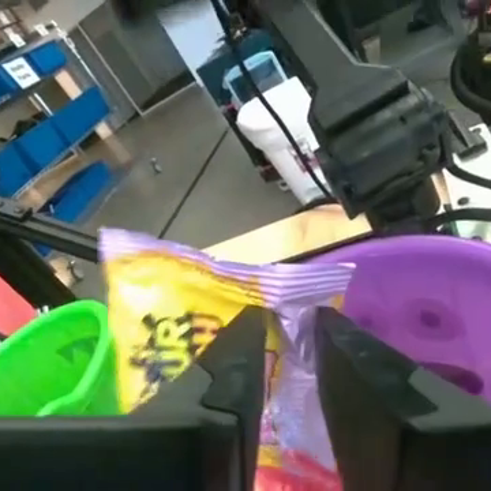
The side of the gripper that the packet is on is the left.
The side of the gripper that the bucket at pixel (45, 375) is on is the left.
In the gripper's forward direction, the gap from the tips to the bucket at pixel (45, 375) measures 0.192 m.
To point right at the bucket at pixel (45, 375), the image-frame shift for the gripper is down.
